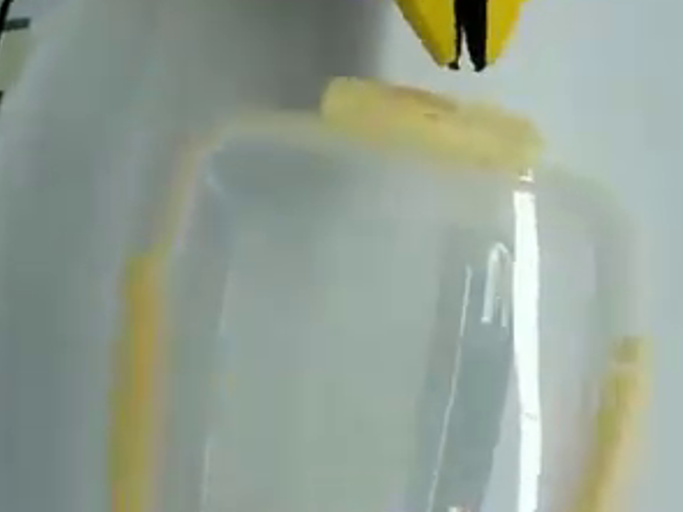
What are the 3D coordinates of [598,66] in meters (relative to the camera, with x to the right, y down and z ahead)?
(0.129, -0.101, 0.213)

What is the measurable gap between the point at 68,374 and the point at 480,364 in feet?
0.594

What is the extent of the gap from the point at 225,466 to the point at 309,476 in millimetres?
36

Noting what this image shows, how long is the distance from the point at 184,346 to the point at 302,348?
4.9 centimetres

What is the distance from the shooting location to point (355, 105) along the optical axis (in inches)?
8.03

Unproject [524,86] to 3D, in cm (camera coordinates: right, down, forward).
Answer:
(8.4, -8.1, 20.9)

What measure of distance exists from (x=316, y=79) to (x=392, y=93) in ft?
0.111

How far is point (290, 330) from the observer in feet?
0.636

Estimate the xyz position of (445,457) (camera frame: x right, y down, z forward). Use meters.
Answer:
(0.044, 0.085, 0.191)

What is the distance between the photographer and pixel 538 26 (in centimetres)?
21.3

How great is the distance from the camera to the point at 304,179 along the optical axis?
20.0 centimetres

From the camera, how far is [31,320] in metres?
0.190

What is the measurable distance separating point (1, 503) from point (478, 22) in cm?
28.8

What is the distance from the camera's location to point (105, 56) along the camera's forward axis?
20.4cm

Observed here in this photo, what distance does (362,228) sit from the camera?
199 millimetres

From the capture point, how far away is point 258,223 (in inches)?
7.78

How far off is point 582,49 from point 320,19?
13.1 cm

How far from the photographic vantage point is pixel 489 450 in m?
0.192
